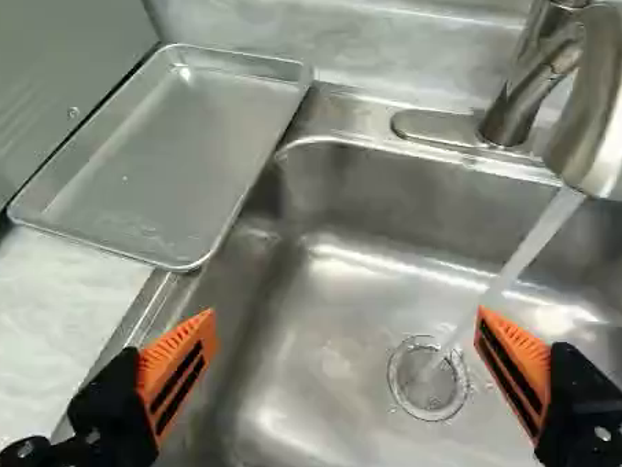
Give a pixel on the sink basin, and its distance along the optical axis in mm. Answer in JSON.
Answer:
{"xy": [302, 427], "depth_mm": 429}

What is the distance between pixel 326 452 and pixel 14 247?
0.425m

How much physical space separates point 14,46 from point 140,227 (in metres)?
0.199

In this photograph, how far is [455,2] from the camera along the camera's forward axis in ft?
1.217

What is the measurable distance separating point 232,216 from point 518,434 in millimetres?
451

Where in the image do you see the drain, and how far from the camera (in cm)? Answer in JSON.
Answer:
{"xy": [429, 377], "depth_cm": 44.5}

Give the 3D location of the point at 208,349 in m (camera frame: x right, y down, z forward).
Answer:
(-0.054, 0.062, 0.178)

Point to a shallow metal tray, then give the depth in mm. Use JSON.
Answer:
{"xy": [188, 146], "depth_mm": 418}

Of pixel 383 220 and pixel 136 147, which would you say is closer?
pixel 136 147

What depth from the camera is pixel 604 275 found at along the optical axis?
1.309 feet

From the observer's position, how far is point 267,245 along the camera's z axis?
1.492 ft

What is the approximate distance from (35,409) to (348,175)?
1.281ft

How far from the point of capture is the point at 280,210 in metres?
0.457

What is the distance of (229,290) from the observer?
38.6 centimetres

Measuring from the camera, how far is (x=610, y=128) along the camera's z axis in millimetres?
134

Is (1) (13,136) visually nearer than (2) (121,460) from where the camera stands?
No

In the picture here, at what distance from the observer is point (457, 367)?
0.445m

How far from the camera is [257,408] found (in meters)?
0.439

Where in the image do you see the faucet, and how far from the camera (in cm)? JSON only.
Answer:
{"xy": [621, 103], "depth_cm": 13.3}

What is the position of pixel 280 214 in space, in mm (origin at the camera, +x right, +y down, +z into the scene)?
(-41, -25, 462)

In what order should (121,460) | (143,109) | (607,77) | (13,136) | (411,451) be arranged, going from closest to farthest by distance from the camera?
1. (121,460)
2. (607,77)
3. (13,136)
4. (411,451)
5. (143,109)
